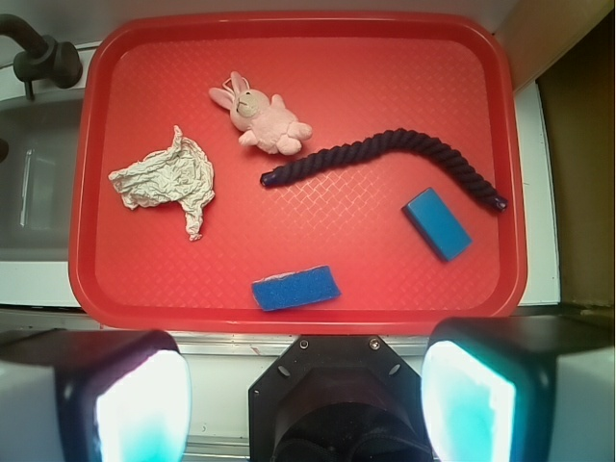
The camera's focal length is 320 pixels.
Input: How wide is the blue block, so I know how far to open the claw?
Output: About 1.5 inches.
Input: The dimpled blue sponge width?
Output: I'd put it at 1.3 inches.
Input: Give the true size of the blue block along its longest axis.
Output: Roughly 2.7 inches.
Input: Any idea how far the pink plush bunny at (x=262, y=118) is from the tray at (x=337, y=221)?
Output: Best guess: 5.0 inches.
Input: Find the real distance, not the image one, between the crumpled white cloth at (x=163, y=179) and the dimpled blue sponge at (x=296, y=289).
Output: About 6.8 inches apart.
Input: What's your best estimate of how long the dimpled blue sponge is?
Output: around 3.0 inches
